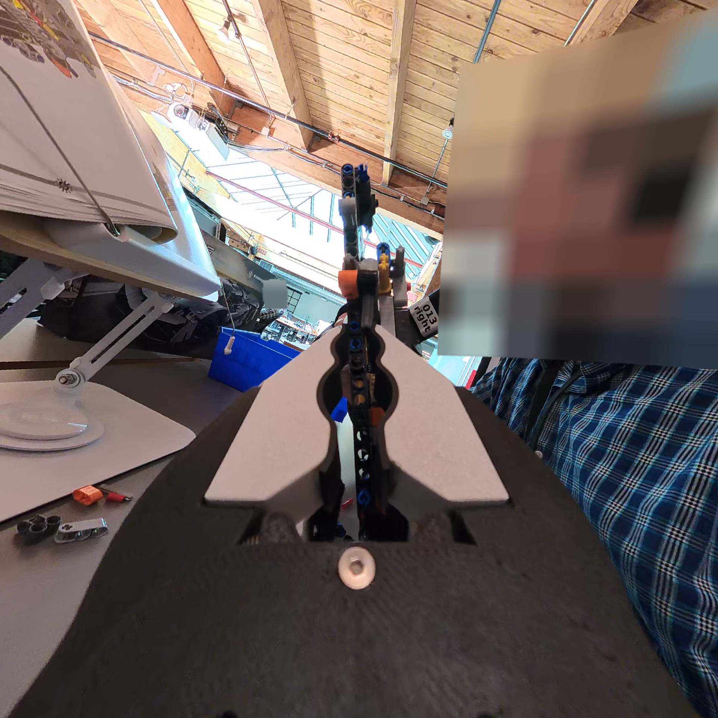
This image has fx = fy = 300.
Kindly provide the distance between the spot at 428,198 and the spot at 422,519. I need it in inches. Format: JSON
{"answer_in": 188}
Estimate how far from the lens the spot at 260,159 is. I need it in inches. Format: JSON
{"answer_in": 173}
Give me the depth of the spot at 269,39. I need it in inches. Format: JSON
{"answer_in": 109}
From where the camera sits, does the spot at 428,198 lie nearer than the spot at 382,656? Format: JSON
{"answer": false}
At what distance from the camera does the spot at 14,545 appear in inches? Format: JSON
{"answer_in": 6}
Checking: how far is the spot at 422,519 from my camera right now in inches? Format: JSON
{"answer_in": 3}
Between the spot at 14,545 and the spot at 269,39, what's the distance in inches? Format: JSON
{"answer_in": 159}
